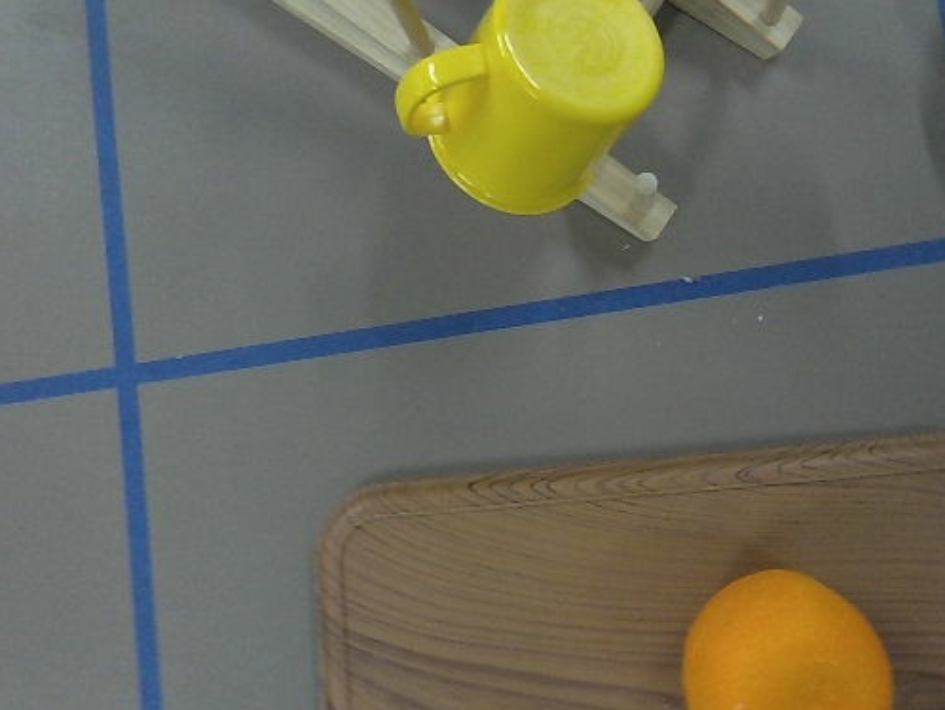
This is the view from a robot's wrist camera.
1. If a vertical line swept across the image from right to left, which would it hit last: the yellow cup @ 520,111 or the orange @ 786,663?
the yellow cup
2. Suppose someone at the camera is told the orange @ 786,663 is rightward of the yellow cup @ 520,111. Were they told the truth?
yes
